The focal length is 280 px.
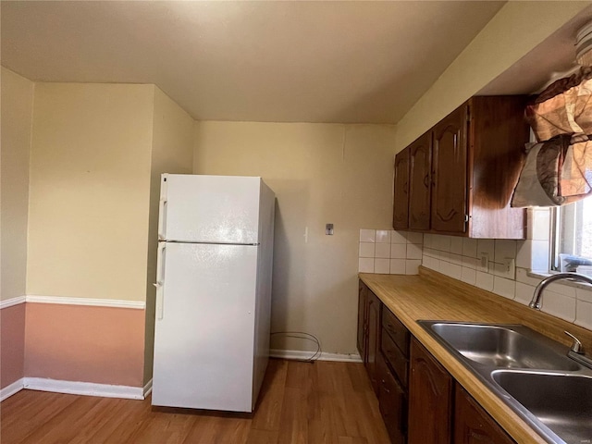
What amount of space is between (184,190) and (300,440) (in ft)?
5.94

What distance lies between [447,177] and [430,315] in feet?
2.72

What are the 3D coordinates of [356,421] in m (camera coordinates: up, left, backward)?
(-1.40, -0.43, -1.95)

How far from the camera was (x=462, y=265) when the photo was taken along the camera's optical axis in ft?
6.66

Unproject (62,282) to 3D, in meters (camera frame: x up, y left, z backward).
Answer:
(-0.48, 1.85, -2.20)

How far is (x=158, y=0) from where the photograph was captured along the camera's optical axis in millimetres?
1321

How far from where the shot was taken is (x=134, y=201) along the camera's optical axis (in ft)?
7.10

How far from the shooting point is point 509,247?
1595 mm

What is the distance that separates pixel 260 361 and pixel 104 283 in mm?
1361

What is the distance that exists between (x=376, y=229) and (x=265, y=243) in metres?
1.23

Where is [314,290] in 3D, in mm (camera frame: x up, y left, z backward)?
(-703, -194, -2828)

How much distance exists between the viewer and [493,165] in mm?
1453

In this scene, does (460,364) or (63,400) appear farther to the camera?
(63,400)

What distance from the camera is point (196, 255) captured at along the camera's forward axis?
1934 millimetres

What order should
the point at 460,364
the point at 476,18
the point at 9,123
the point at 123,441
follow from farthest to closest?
the point at 9,123
the point at 123,441
the point at 476,18
the point at 460,364

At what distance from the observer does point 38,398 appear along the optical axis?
210 cm

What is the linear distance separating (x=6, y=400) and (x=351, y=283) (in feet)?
9.52

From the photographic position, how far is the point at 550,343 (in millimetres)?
1207

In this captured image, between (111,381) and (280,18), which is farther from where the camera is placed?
(111,381)

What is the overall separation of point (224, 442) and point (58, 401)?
4.50 feet

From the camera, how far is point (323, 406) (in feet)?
6.86

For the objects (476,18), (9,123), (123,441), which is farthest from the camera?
(9,123)

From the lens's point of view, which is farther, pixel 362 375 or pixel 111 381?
pixel 362 375
